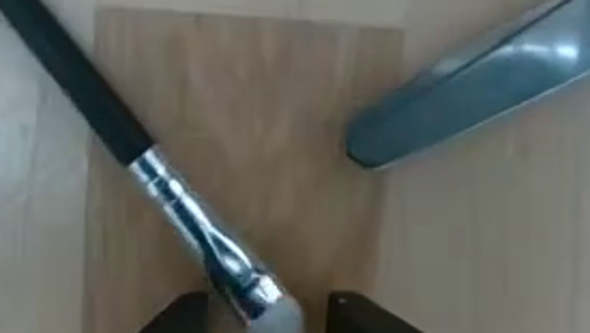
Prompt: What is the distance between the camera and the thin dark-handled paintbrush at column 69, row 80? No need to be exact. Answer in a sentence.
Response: I'd estimate 10 centimetres.

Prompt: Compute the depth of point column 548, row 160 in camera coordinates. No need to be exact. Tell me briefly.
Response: About 12 centimetres from the camera.

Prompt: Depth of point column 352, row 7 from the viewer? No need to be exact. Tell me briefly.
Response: Estimated at 11 centimetres.

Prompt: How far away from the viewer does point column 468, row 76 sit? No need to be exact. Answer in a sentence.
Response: It's roughly 11 centimetres from the lens.

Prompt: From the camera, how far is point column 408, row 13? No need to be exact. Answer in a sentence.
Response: It's about 11 centimetres away.

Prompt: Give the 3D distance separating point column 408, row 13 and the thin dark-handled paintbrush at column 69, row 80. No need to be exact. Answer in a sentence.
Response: That's roughly 5 centimetres.

